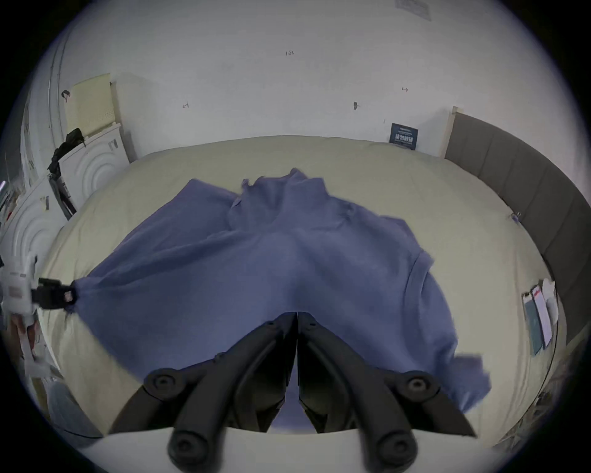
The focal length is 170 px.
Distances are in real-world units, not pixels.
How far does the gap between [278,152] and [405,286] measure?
1.794 feet

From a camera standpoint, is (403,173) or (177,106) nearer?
(403,173)

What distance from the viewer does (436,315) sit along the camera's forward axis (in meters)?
0.156

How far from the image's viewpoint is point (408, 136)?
0.746 m

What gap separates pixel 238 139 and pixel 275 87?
1.129 feet

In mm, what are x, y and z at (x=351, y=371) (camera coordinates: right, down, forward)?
(21, 50, 50)

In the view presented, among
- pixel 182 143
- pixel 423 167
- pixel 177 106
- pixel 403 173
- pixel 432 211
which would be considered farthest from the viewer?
pixel 182 143

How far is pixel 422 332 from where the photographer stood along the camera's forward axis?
146 millimetres

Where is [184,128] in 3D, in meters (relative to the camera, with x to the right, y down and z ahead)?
(-0.693, -0.676, 0.809)

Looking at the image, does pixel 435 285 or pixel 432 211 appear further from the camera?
pixel 432 211

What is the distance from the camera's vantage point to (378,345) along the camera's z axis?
0.485 ft

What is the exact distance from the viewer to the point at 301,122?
788 mm

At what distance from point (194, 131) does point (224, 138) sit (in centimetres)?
21.3

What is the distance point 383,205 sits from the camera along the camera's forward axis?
0.311 metres

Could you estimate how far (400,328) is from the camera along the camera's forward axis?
0.518 ft

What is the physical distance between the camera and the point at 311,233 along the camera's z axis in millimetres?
237

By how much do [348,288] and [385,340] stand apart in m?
0.076

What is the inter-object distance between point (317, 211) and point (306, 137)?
2.182 feet

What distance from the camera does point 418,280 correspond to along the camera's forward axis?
186mm

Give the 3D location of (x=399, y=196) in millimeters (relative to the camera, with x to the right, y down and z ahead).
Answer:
(229, -88, 335)

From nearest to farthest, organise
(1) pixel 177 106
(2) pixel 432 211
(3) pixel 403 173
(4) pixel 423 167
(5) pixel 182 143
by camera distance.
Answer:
1. (2) pixel 432 211
2. (3) pixel 403 173
3. (4) pixel 423 167
4. (1) pixel 177 106
5. (5) pixel 182 143

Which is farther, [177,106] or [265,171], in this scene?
[177,106]

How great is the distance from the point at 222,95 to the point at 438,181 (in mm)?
1067
